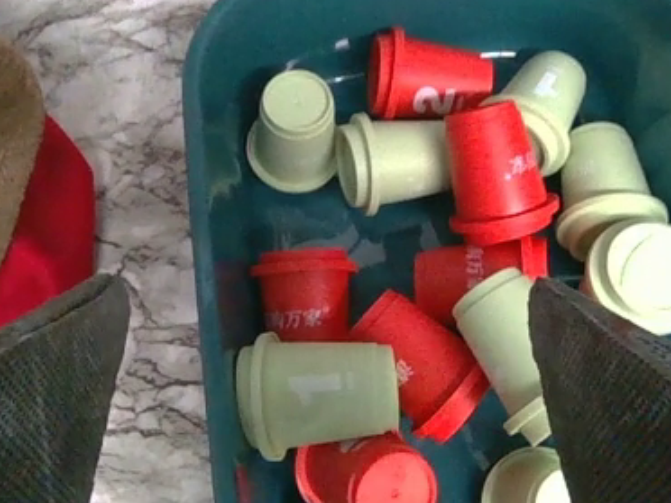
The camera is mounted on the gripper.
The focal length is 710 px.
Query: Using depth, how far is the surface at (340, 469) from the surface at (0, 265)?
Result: 13 cm
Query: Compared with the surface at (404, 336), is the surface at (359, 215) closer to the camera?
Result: no
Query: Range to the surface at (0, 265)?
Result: 24 cm
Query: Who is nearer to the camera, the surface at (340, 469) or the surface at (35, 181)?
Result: the surface at (340, 469)
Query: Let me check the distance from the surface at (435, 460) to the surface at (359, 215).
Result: 9 cm
